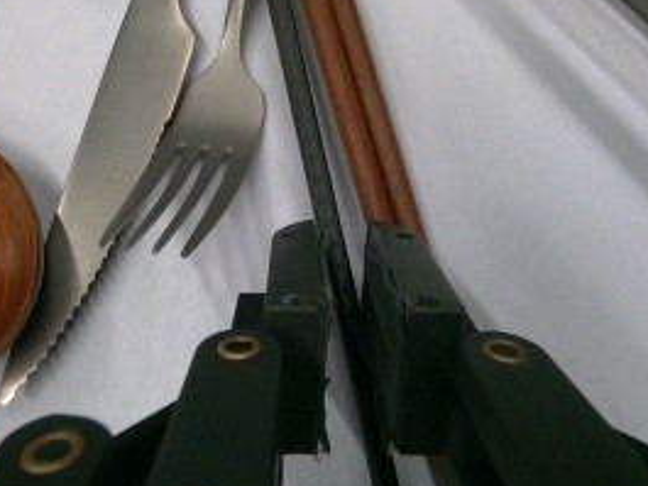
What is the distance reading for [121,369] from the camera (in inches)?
4.29

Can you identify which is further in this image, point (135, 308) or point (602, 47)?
point (602, 47)

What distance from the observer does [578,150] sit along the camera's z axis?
0.408 ft

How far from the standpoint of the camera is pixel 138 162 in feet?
0.395

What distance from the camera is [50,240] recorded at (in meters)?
0.114

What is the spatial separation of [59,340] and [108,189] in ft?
0.115

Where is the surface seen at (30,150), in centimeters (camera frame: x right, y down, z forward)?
(-7.3, -2.3, 12.6)

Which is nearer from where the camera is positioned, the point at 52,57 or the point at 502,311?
the point at 502,311

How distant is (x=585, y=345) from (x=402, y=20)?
0.088 meters

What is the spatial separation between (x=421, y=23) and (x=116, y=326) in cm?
10.5

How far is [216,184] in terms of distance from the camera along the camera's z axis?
121 millimetres

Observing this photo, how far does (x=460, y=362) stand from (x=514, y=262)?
5.5 centimetres

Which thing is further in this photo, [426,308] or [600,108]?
[600,108]

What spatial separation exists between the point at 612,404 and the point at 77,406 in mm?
106

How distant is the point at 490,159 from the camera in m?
0.124

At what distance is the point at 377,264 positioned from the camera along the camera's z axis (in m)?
0.084

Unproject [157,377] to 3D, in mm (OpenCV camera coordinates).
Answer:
(-34, 28, 108)

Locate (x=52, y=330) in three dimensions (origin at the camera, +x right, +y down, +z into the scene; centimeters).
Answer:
(-5.7, 1.9, 10.9)

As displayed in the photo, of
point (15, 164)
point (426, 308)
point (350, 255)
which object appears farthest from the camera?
point (15, 164)

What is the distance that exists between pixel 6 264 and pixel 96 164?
0.099 ft

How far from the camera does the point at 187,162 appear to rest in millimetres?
122

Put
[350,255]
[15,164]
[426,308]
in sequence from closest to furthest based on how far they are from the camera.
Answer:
1. [426,308]
2. [350,255]
3. [15,164]

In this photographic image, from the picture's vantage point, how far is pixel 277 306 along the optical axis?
7.1 cm
